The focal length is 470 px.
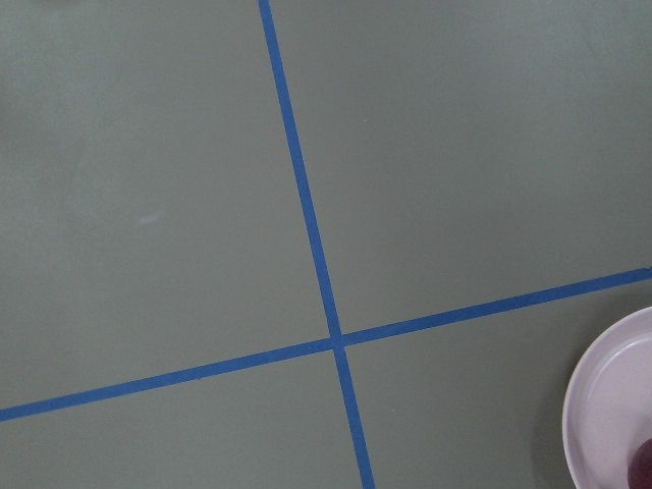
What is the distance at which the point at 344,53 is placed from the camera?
43.7 centimetres

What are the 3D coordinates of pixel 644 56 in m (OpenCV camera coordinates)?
(0.284, -0.170, 0.420)

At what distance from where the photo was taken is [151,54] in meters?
0.45

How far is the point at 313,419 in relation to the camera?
400mm

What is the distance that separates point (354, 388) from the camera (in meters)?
0.40

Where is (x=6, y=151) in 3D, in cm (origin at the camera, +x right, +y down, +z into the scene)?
(-30.2, -9.0, 44.6)

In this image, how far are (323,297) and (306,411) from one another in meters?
0.10

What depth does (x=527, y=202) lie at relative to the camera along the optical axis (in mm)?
411

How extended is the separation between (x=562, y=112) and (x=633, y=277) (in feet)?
0.51

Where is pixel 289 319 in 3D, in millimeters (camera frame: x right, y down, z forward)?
(-31, 63, 411)

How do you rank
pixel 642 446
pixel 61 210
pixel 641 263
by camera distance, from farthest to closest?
pixel 61 210
pixel 641 263
pixel 642 446

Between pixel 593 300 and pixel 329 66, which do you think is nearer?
pixel 593 300

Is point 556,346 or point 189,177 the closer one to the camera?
point 556,346

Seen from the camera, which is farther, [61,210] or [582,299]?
[61,210]

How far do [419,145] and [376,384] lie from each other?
213 mm

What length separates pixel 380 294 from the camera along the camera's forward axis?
1.342 ft

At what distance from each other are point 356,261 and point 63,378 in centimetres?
27.8

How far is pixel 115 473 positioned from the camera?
405mm

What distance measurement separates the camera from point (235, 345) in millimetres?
411

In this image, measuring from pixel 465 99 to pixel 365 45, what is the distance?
0.342 ft

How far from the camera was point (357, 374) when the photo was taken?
0.40 meters

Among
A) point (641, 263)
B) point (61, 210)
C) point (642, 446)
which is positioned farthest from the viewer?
point (61, 210)

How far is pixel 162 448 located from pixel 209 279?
0.15 metres
